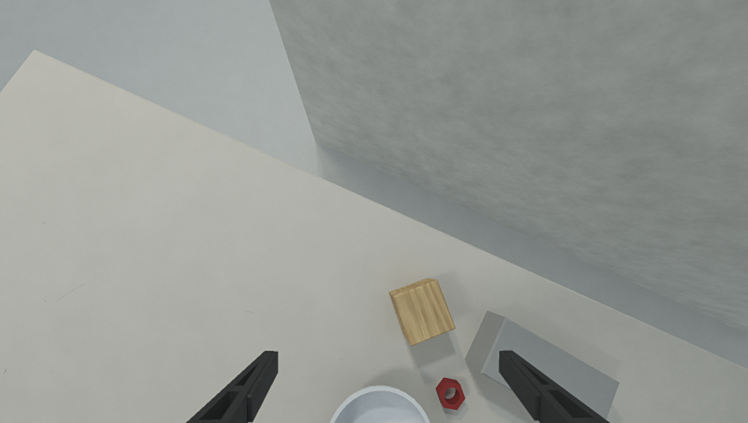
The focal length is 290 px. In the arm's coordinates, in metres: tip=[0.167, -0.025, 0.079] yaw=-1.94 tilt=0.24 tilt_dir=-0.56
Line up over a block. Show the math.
Block: pixel (422, 310)
Spot straight below the gripper: (373, 316)
Gap right in the picture ≈ 0.035 m
Gap up in the picture ≈ 0.010 m
Picture right, in the arm's axes = (cos(yaw), sin(yaw)) = (cos(-1.94), sin(-1.94)) = (-0.361, -0.933)
Picture up, in the arm's axes = (-sin(yaw), cos(yaw)) = (0.933, -0.361)
Move = gap right × picture right + gap up × picture up = 0.035 × (-0.361, -0.933) + 0.010 × (0.933, -0.361) = (-0.003, -0.036) m
Target = tip + move = (0.167, -0.025) + (-0.003, -0.036) = (0.164, -0.061) m
Distance to move = √((-0.003)² + (-0.036)²) = 0.036 m
Lined up to begin with (within 0.02 m)? 0.036 ≥ 0.02, so no
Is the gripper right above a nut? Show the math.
Nut: pixel (452, 401)
Spot straight below the gripper: (373, 316)
Gap right in the picture ≈ 0.064 m
Gap up in the picture ≈ -0.066 m
Picture right, in the arm's axes = (cos(yaw), sin(yaw)) = (cos(-1.94), sin(-1.94)) = (-0.361, -0.933)
Picture up, in the arm's axes = (-sin(yaw), cos(yaw)) = (0.933, -0.361)
Move = gap right × picture right + gap up × picture up = 0.064 × (-0.361, -0.933) + (-0.066) × (0.933, -0.361) = (-0.085, -0.036) m
Target = tip + move = (0.167, -0.025) + (-0.085, -0.036) = (0.082, -0.061) m
Distance to move = √((-0.085)² + (-0.036)²) = 0.092 m
Lined up (within 0.02 m)? 0.092 ≥ 0.02, so no
